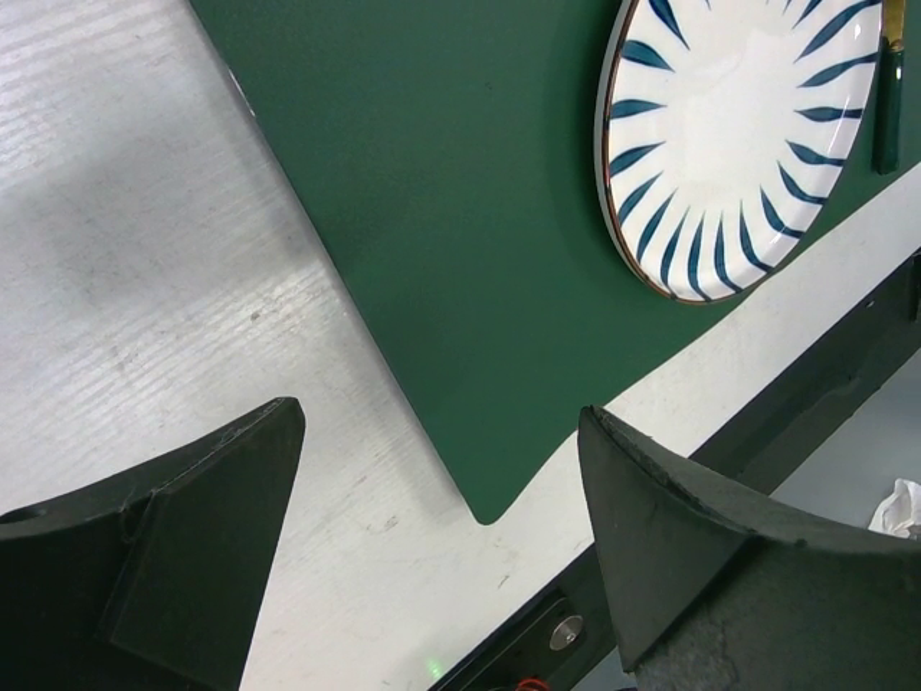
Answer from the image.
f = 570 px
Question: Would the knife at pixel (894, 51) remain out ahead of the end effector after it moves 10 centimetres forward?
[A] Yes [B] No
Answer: [A]

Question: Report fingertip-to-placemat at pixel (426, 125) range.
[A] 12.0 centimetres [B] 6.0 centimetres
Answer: [A]

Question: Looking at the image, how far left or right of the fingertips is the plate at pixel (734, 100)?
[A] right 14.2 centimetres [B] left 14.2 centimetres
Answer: [A]

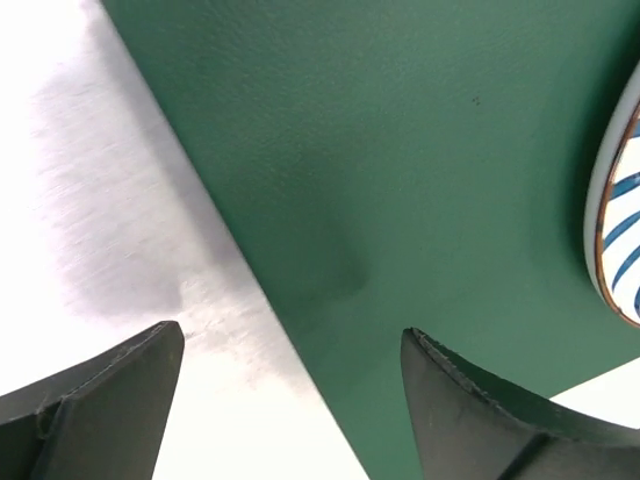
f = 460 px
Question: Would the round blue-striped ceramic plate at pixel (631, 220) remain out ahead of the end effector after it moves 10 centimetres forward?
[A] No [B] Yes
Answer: [A]

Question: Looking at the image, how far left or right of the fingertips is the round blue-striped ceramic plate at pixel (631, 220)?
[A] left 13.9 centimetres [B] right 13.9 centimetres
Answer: [B]

